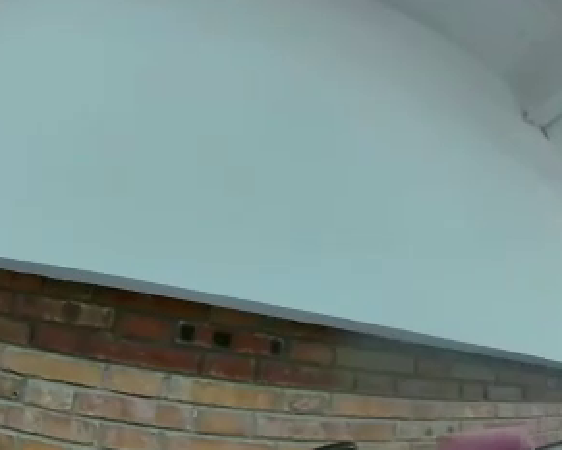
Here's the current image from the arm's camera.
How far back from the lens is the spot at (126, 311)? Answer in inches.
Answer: Maybe 21.6 in.
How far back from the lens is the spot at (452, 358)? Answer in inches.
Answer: Maybe 27.9 in.
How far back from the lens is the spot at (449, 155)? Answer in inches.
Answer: Maybe 33.0 in.
